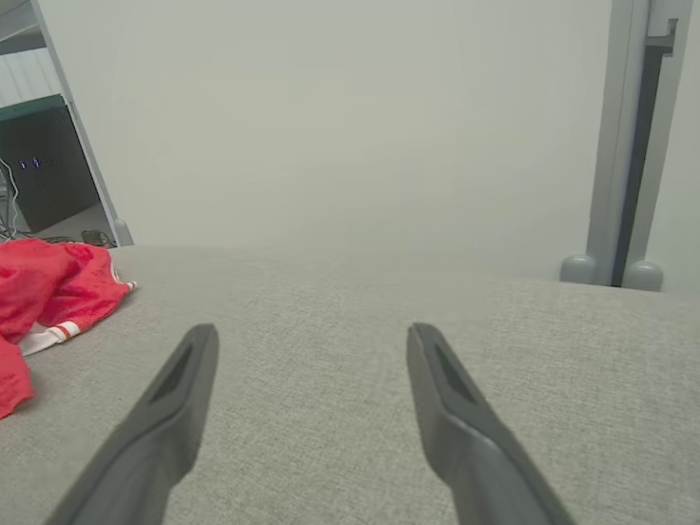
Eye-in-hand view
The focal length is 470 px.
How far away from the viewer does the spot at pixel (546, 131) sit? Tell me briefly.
Looks like 58.7cm.
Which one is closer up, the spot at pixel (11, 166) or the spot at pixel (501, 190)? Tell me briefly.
The spot at pixel (501, 190), it seems.
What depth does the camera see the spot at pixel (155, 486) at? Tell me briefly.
I'd estimate 6.7cm.
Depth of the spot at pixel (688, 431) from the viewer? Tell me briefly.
19.6cm or so.
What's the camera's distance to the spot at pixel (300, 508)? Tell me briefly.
Looks like 17.7cm.
